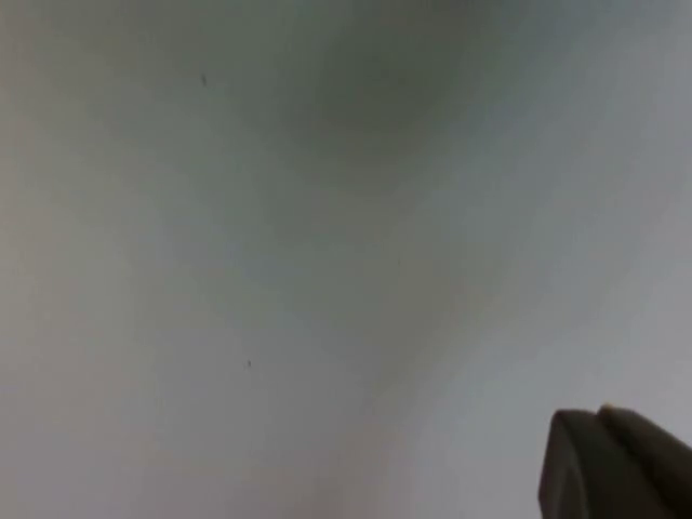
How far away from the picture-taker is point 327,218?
9.71 inches

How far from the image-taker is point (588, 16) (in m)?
0.24

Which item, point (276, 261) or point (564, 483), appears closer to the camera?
point (564, 483)

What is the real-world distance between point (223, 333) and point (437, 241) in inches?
3.51

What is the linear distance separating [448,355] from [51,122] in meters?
0.17

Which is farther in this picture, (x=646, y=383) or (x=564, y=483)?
(x=646, y=383)

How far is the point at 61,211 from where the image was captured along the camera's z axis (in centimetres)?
25.0

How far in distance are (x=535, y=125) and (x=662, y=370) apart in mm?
103

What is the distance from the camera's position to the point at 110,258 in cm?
25.2

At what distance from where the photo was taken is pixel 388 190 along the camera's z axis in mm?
245

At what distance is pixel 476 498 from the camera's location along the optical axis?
259mm

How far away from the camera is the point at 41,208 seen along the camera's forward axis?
0.822 feet

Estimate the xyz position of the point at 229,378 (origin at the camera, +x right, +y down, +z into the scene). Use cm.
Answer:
(-4.5, 3.9, 25.6)

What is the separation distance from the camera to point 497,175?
24.4 centimetres

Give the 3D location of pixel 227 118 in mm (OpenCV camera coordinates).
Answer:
(-43, -59, 245)

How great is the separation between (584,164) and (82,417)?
0.21 metres

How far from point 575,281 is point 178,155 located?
0.15 m

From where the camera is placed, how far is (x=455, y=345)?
0.25m

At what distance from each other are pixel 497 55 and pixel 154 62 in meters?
0.12

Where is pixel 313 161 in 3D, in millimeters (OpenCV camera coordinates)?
(-12, -44, 245)

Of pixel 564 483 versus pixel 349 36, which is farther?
pixel 349 36
